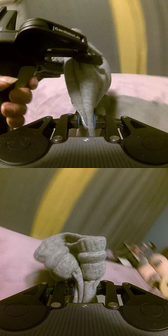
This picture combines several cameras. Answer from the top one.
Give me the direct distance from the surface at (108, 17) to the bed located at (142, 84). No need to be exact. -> 35 inches.
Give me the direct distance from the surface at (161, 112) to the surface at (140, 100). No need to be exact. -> 4 inches.
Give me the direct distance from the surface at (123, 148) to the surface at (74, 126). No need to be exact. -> 2 inches.
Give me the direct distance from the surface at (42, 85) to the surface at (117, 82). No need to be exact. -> 17 inches.
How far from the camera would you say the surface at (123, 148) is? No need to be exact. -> 2 inches.
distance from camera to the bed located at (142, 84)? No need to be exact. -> 14 inches.
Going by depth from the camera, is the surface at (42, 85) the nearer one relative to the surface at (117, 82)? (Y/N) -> N.
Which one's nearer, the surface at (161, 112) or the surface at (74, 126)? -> The surface at (74, 126).
